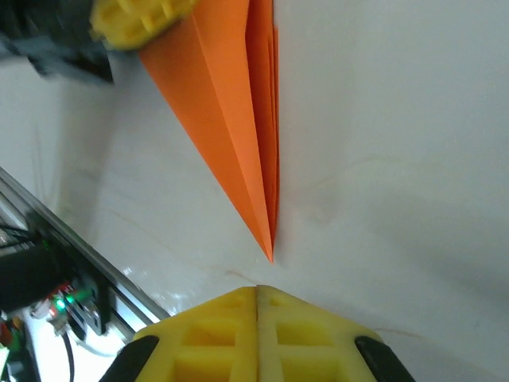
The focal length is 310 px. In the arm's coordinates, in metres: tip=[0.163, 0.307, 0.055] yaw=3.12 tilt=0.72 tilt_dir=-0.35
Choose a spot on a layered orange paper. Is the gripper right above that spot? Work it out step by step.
Layered orange paper: at (212, 65)
Going straight down, the gripper lands at: (327, 252)
Offset right in the picture ≈ -0.059 m
Offset up in the picture ≈ 0.075 m
Picture right, in the arm's axes = (cos(yaw), sin(yaw)) = (cos(3.12), sin(3.12)) = (-1.000, 0.022)
Picture up, in the arm's axes = (-sin(yaw), cos(yaw)) = (-0.022, -1.000)
Move = offset right · picture right + offset up · picture up = -0.059 · (-1.000, 0.022) + 0.075 · (-0.022, -1.000) = (0.057, -0.076) m
Goal = tip + move = (0.163, 0.307) + (0.057, -0.076) = (0.220, 0.231) m
Distance to move = √(0.057² + (-0.076)²) = 0.095 m
Lined up (within 0.02 m)? 0.095 ≥ 0.02, so no
